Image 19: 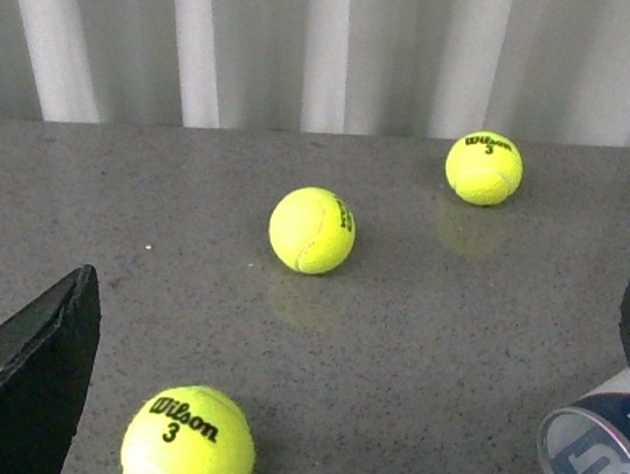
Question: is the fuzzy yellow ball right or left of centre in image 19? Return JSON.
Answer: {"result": "left"}

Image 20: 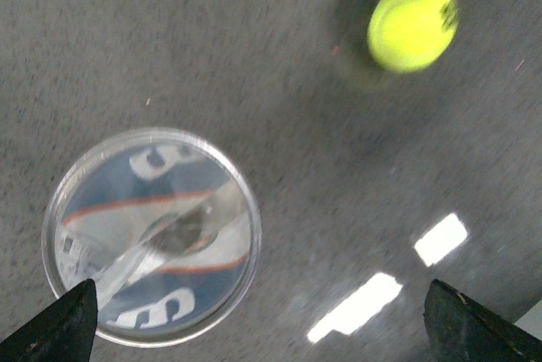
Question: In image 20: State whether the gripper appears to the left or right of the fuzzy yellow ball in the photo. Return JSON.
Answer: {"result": "left"}

